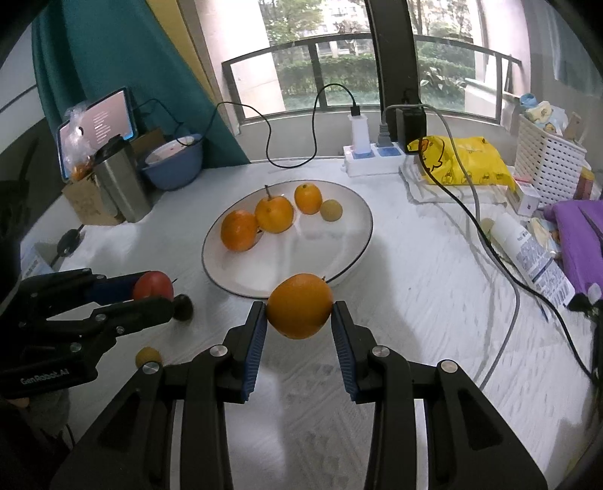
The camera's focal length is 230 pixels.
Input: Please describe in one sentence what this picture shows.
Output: Black robotic grippers reach over a white-covered table bearing fruit and assorted household items, with a window and greenery in the background.
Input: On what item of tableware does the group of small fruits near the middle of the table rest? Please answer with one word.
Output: Plate
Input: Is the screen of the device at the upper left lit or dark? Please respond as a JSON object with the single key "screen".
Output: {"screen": "lit"}
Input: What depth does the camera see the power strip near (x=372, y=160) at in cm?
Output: 31.6 centimeters
